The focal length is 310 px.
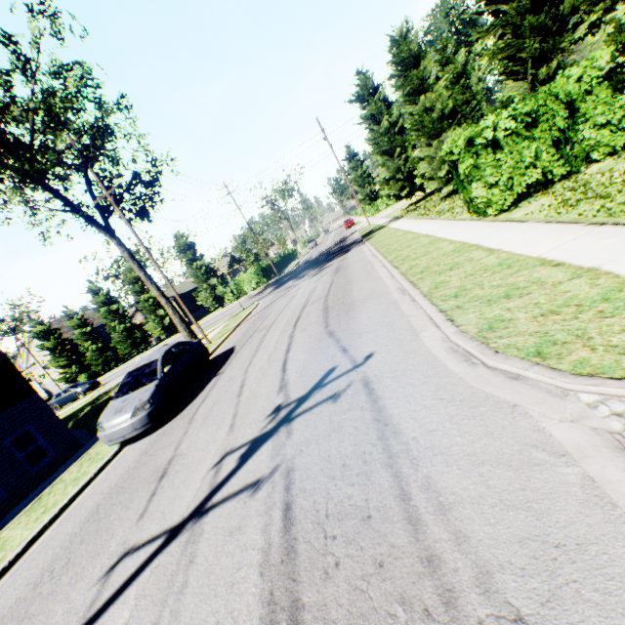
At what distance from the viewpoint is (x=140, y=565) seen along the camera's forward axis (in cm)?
387

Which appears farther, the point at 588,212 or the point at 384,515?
the point at 588,212

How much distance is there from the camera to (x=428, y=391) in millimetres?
3994

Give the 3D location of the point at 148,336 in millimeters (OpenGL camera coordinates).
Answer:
(-22933, -3354, -43812)

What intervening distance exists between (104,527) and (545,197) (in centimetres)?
1292

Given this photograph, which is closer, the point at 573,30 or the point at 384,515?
the point at 384,515

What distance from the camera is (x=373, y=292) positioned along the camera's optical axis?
9625mm

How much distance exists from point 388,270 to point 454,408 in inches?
330

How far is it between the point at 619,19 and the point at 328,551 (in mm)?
12483

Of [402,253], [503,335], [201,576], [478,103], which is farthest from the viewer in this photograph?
[478,103]

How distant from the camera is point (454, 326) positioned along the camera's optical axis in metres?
4.91

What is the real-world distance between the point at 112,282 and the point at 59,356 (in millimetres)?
20400

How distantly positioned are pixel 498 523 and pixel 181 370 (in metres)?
9.76

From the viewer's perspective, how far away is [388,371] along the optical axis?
4.98 metres

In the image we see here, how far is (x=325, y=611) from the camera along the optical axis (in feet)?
7.59

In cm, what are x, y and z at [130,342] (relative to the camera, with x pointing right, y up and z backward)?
(-2459, -402, -4219)

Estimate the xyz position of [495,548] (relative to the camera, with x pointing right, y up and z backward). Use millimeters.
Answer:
(1241, -1598, -2117)

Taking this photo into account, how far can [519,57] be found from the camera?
14.0 meters

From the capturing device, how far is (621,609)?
1604 mm

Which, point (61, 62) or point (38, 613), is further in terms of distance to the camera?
point (61, 62)

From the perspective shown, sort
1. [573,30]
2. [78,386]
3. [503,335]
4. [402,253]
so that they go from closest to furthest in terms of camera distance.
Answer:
[503,335] < [402,253] < [573,30] < [78,386]

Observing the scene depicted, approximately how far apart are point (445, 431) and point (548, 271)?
3417 millimetres

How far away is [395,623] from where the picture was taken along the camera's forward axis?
80.1 inches
